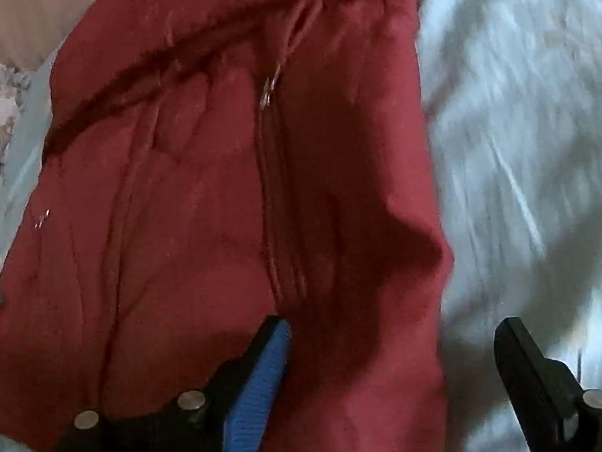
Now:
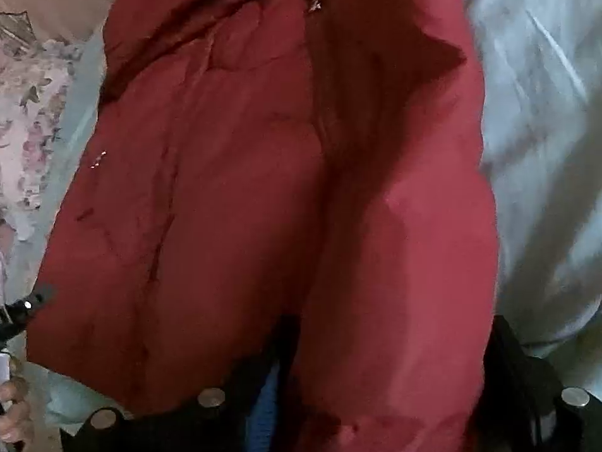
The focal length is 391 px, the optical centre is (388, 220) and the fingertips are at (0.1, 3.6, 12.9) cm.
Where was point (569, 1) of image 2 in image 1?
[535, 128]
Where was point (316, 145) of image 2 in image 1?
[268, 290]
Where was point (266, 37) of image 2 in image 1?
[215, 127]
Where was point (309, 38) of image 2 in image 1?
[259, 141]
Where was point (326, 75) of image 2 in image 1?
[278, 197]
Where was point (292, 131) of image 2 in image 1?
[242, 263]
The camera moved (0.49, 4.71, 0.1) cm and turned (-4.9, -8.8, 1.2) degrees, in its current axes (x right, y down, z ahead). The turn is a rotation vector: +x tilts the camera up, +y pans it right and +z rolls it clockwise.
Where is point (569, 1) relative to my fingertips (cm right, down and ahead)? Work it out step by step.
Same point in image 1: (535, 128)
Lens distortion: too large to triangulate
Estimated depth ≈ 14.9 cm
Right of the camera ≈ 8.6 cm
Down from the camera ≈ -10.4 cm
From the fingertips = (right, down, depth) - fingertips = (8.6, -10.4, 14.9) - (0.1, 3.6, 12.9) = (8.5, -14.0, 2.0) cm
Is that point where the fingertips would close? no
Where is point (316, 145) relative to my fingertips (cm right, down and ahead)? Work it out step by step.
Same point in image 1: (268, 290)
Lens distortion: small
With the camera's turn undone = (268, 290) rotated by (4.9, 8.8, -1.2) degrees = (333, 256)
Parallax in y = 256 - 145 = 111 px
Pixels from centre = 256 - 220 = 36 px
Depth = (focal length * move down - pixels from centre * move ahead) / parallax = (391 * 4.71 - 36 * 0.1) / 111 = (1841.61 - 3.6) / 111 = 1838.01 / 111 = 16.6 cm
Right of the camera ≈ -3.2 cm
Down from the camera ≈ -3.3 cm
From the fingertips = (right, down, depth) - fingertips = (-3.2, -3.3, 16.6) - (0.1, 3.6, 12.9) = (-3.3, -6.9, 3.7) cm
Is that point where the fingertips would close? no
